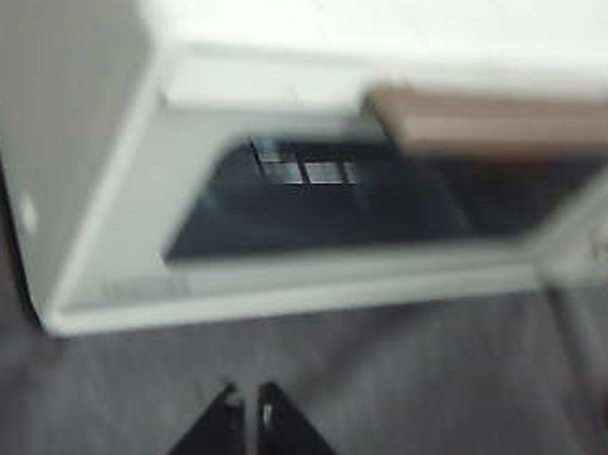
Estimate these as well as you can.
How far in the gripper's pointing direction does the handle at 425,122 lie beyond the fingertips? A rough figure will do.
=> About 16 cm
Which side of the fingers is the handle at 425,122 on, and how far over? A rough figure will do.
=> 6 cm right
